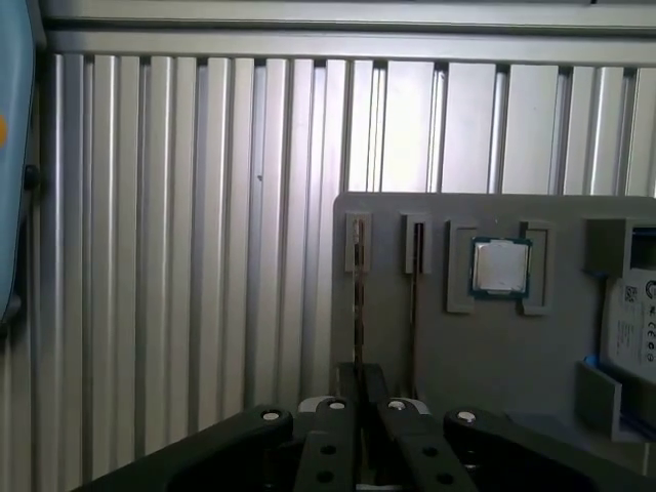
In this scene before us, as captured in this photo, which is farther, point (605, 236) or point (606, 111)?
point (606, 111)

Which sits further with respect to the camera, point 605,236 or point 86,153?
point 86,153

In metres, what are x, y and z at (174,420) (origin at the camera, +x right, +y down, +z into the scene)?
(-0.109, 0.121, 0.286)

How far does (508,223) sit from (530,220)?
13 millimetres

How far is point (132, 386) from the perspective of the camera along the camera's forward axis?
287 mm

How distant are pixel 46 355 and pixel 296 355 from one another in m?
0.183

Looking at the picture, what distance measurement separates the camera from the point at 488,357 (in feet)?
0.862

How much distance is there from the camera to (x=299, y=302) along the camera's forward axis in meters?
0.276

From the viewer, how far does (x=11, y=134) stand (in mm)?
242

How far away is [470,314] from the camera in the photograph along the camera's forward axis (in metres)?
0.262

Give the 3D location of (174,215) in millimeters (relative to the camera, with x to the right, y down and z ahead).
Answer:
(-105, -24, 277)

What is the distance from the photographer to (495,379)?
264 millimetres

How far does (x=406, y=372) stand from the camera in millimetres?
265

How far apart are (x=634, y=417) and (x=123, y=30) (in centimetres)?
39.8

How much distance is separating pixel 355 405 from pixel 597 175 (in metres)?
0.235

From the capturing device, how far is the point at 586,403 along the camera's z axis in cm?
25.0

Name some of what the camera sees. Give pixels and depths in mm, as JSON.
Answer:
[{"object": "square processor chip", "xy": [500, 263], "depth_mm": 247}]

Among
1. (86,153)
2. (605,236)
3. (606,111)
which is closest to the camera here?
(605,236)
